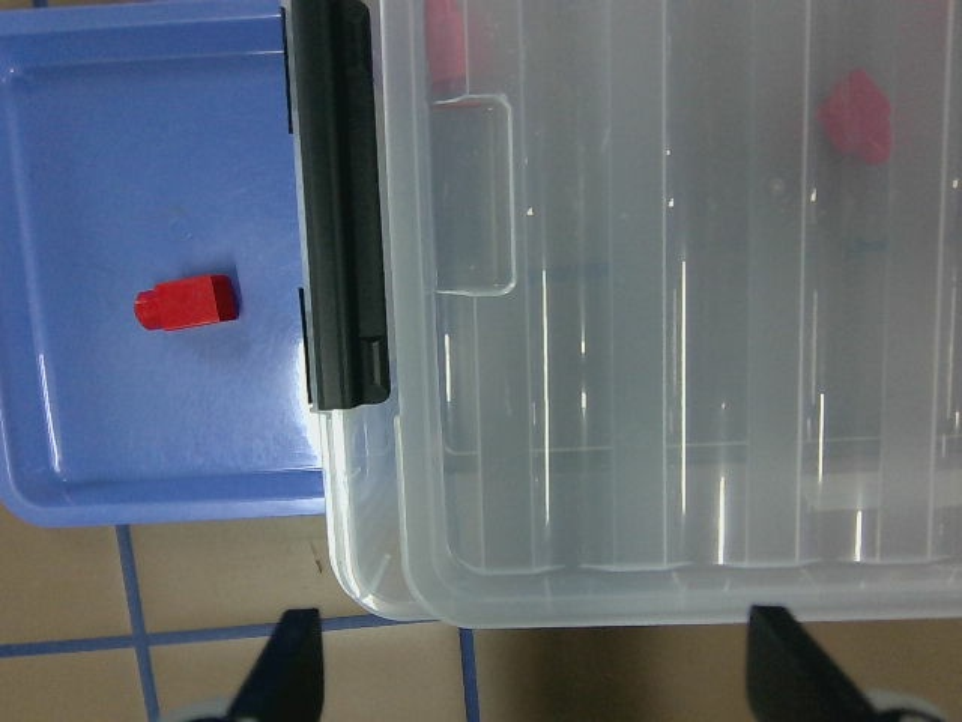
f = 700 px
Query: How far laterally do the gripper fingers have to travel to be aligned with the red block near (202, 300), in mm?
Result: left: 196 mm
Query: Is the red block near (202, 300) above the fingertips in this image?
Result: yes
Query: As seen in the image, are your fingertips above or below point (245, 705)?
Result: above
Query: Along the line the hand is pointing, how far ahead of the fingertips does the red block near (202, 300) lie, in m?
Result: approximately 0.299 m
